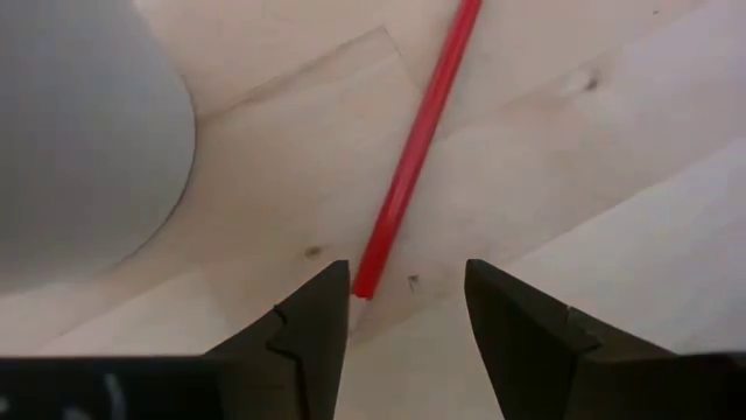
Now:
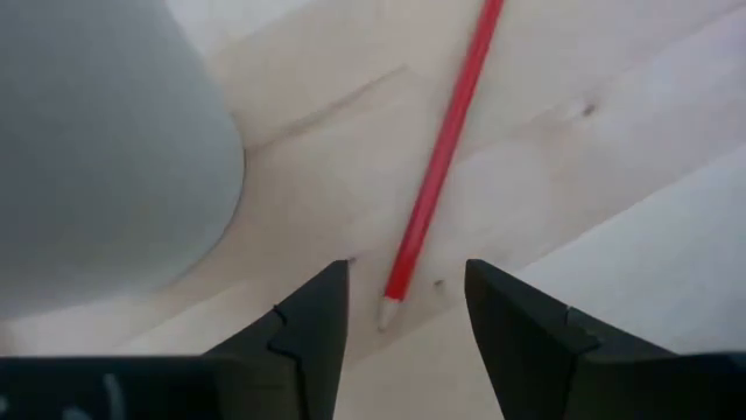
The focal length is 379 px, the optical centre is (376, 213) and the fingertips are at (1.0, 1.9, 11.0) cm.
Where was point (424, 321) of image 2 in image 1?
[399, 321]
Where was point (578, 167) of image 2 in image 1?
[578, 150]
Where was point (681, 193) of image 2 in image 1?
[689, 183]
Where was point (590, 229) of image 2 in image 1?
[588, 219]
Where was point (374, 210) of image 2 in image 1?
[344, 193]
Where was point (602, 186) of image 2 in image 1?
[603, 172]
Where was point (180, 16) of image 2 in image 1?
out of view
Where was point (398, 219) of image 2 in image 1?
[370, 205]
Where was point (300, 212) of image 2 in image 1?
[259, 194]
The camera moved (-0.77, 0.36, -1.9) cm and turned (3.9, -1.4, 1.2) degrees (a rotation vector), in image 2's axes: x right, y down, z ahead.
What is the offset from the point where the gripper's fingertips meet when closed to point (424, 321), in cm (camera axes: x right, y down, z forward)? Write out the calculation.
In image 1: (399, 321)
Lens distortion: small
Corrected for the turn = (399, 321) rotated by (-3.9, 1.4, -1.2) degrees = (412, 349)
Shift in y = 349 − 321 = 28 px
Pixels from centre = 349 − 213 = 136 px
Depth = (focal length × move down − pixels from centre × move ahead) / shift = (379 × 0.36 − 136 × (-1.9)) / 28 = (136.44 − (-258.4)) / 28 = 394.84 / 28 = 14.1 cm
Right of the camera = (x − centre x) × depth / focal length = (424 − 376) × 14.1 / 379 = 1.8 cm
Down from the camera = (y − centre y) × depth / focal length = (321 − 213) × 14.1 / 379 = 4.0 cm
Offset = (right, down, depth) − fingertips = (1.8, 4.0, 14.1) − (1.0, 1.9, 11.0) = (0.8, 2.1, 3.1) cm
Would closing now pinch that exact spot? no
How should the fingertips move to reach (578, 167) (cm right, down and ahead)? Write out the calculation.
In image 1: (578, 150)
Lens distortion: small
Corrected for the turn = (578, 150) rotated by (-3.9, 1.4, -1.2) degrees = (587, 171)
Shift in x = 587 − 578 = 9 px, too small to triangulate
Estimated depth ≈ 15.6 cm
Right of the camera = (x − centre x) × depth / focal length = (578 − 376) × 15.6 / 379 = 8.3 cm
Down from the camera = (y − centre y) × depth / focal length = (167 − 213) × 15.6 / 379 = -1.9 cm
Offset = (right, down, depth) − fingertips = (8.3, -1.9, 15.6) − (1.0, 1.9, 11.0) = (7.3, -3.8, 4.6) cm
Would closing now pinch that exact spot? no
